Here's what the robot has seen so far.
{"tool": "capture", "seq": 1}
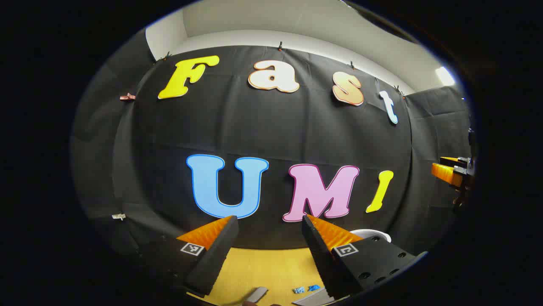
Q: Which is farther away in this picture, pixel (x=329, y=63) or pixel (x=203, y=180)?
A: pixel (x=329, y=63)
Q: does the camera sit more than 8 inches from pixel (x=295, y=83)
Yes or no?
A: yes
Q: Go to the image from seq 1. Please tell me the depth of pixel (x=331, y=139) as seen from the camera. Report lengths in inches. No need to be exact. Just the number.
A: 19
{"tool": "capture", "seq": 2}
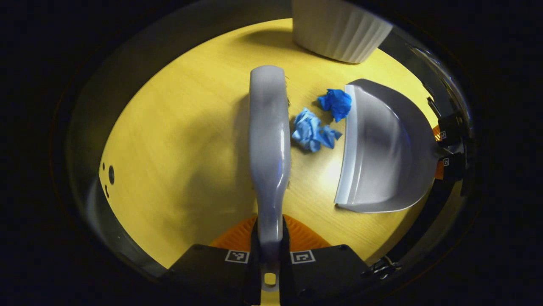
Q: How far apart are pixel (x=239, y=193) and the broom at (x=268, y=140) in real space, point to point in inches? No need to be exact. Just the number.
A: 3
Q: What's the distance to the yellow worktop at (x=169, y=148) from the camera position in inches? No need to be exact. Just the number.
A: 6
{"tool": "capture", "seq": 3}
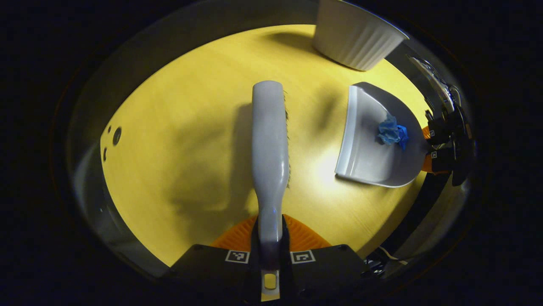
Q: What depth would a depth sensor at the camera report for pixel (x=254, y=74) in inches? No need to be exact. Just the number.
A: 8
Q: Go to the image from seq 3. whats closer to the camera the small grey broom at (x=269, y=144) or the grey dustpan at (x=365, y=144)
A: small grey broom
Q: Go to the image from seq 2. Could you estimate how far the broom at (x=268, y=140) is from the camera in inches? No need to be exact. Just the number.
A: 4
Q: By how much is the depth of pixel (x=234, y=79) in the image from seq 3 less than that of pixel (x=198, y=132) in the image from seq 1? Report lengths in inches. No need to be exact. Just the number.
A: 9
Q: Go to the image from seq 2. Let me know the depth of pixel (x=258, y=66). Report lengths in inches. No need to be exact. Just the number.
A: 7
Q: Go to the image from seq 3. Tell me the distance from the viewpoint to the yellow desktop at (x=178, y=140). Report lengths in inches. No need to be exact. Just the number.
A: 6
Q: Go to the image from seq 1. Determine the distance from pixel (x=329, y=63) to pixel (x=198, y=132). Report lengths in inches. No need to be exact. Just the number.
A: 28
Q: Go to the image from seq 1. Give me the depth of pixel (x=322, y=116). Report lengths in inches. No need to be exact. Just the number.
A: 19
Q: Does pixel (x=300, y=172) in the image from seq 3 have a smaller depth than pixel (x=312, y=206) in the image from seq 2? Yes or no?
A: no
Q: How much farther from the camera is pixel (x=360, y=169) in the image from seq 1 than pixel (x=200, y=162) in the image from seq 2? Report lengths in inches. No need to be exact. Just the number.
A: 13
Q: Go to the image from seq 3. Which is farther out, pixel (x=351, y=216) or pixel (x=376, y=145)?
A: pixel (x=376, y=145)
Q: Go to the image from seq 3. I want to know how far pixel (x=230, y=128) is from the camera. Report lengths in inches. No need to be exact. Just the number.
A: 7
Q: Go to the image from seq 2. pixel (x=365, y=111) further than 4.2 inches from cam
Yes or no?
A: yes
